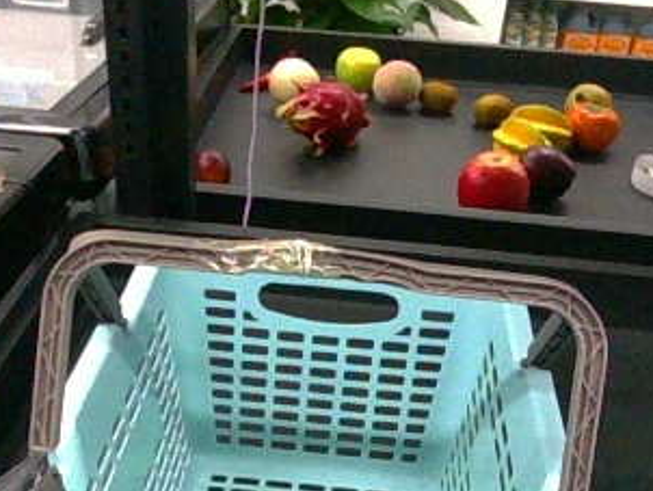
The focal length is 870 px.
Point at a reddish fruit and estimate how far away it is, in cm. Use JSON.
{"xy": [496, 182], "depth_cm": 117.2}
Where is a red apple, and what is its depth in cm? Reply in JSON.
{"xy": [212, 165], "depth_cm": 117.4}
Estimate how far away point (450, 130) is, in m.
1.454
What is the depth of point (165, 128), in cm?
96.1
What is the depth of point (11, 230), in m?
0.822
